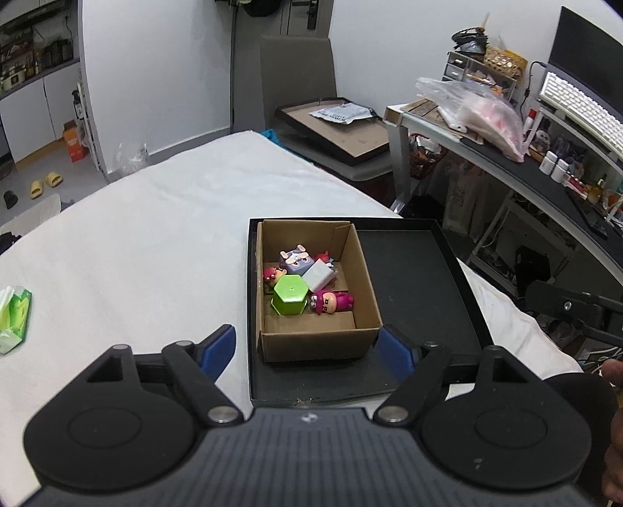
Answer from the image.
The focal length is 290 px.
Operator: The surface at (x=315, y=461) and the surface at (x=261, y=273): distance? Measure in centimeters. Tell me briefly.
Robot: The distance from the surface at (x=315, y=461) to the surface at (x=261, y=273) is 33.3 cm.
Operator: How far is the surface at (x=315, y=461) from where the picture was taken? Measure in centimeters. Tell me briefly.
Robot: Along the camera's viewing axis, the surface at (x=315, y=461) is 4.6 cm out.
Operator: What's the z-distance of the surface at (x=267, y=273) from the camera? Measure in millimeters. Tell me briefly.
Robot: Seen from the camera, the surface at (x=267, y=273) lies at a depth of 425 mm.
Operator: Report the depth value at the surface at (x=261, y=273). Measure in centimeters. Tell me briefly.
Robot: The depth of the surface at (x=261, y=273) is 37.2 cm.
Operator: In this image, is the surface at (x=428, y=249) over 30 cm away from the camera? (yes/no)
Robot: yes
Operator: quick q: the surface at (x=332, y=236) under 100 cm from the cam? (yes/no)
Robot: yes
